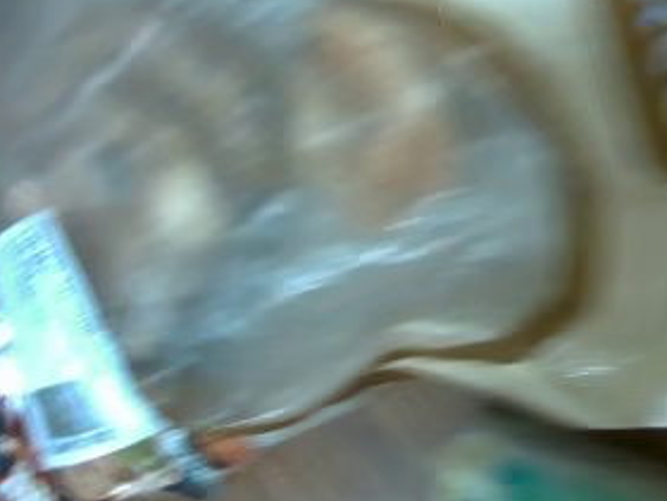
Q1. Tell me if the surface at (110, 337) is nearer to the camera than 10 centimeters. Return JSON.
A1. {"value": false}

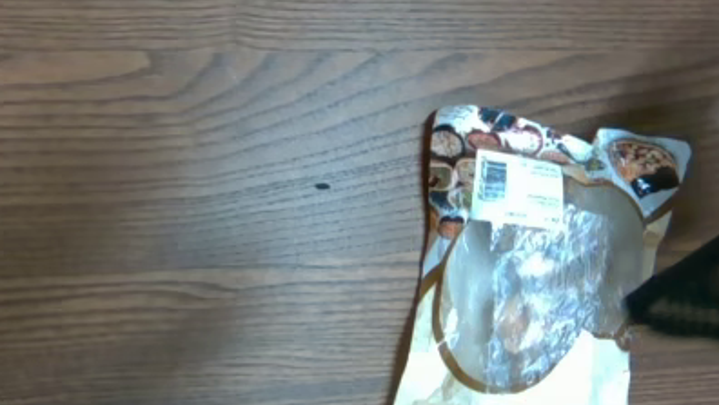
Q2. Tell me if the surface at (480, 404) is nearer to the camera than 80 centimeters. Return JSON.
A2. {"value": true}

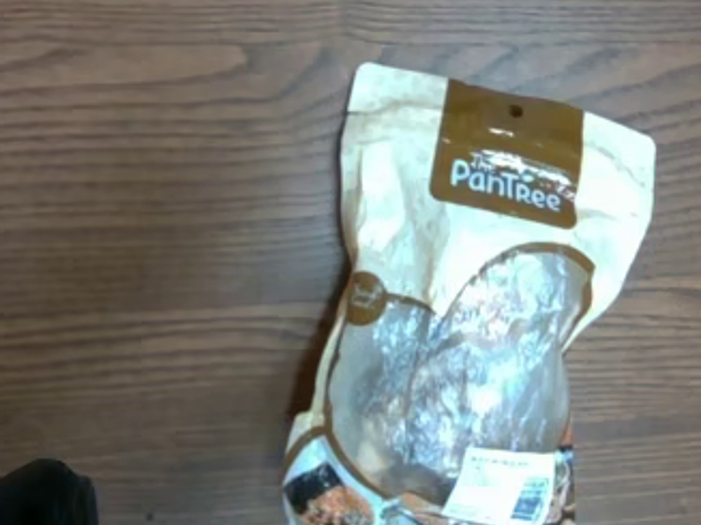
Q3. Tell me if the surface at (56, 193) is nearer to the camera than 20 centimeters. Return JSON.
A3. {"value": false}

